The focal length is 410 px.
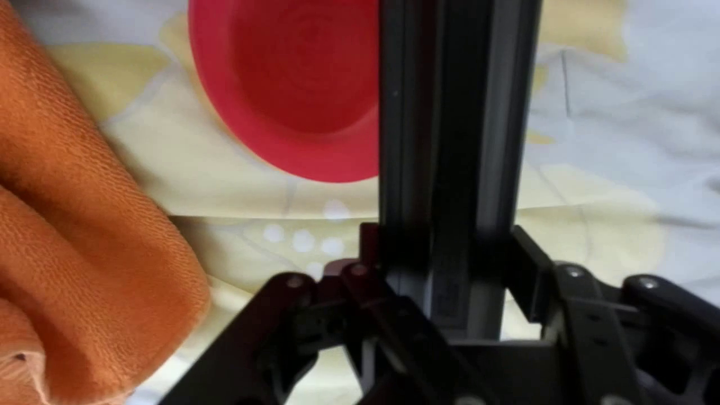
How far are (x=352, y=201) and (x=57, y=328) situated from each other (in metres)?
0.162

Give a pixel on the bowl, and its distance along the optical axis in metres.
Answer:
[331,160], 0.214 metres

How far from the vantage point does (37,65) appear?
177 millimetres

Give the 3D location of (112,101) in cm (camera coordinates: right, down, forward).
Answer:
(-12.0, -4.9, 19.9)

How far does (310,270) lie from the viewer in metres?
0.268

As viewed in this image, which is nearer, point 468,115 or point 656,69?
point 468,115

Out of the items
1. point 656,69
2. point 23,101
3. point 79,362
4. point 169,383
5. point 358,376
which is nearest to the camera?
point 358,376

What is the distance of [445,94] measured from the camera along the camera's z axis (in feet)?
0.402

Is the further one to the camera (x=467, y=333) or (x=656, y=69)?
(x=656, y=69)

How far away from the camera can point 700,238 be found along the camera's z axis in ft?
1.015

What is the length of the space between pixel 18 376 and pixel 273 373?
23.0cm

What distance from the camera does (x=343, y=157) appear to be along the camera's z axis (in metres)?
0.215

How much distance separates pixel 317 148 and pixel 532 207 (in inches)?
6.09

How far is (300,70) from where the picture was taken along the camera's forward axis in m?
0.218

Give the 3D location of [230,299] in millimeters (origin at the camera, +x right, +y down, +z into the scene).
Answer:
(-84, 61, 261)

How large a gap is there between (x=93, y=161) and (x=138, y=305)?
0.258ft

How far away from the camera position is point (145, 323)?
0.724 ft

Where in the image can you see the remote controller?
(449, 140)

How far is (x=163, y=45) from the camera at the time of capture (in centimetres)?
20.2
